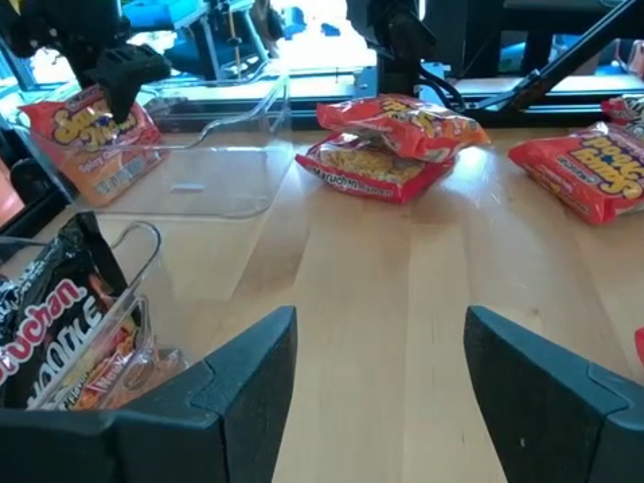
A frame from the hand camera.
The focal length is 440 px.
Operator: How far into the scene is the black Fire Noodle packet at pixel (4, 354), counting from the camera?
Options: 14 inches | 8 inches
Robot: 8 inches
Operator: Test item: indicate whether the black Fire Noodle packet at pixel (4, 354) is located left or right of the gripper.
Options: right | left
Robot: left
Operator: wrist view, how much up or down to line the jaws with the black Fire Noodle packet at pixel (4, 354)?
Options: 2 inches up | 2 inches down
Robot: 2 inches down
